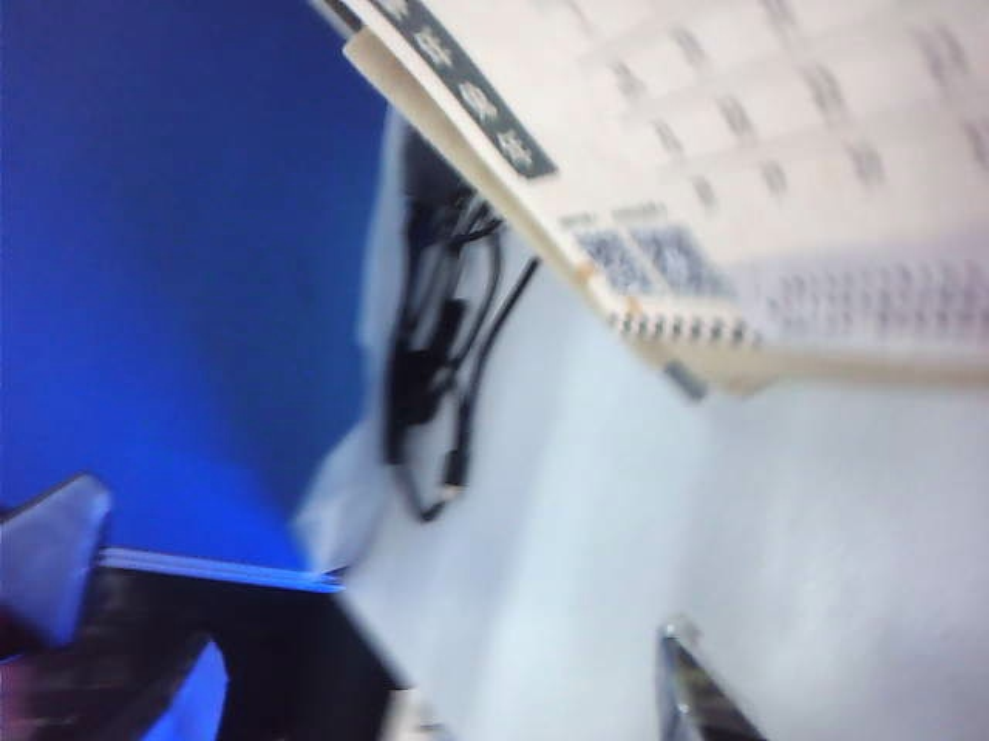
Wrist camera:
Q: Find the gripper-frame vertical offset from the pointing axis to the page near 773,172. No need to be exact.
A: Up: 5 cm.
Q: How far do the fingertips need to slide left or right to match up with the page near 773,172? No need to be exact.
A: Right: 4 cm.
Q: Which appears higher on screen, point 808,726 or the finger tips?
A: The finger tips.
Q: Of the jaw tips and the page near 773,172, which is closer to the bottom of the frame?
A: The jaw tips.
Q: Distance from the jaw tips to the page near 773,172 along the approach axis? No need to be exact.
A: 3 cm.
